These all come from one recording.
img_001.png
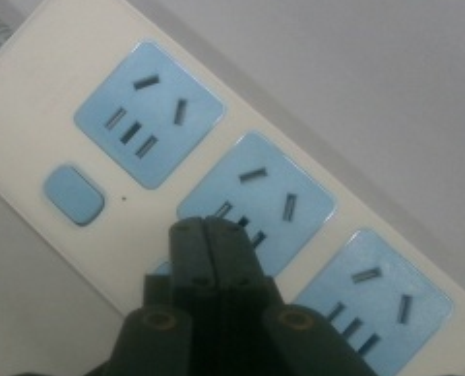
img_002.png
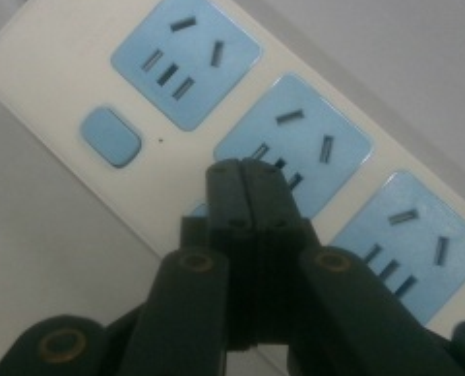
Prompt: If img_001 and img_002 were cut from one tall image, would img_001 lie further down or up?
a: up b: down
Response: a

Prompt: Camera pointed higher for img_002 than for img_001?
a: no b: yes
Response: a

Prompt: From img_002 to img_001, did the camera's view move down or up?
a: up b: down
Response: a

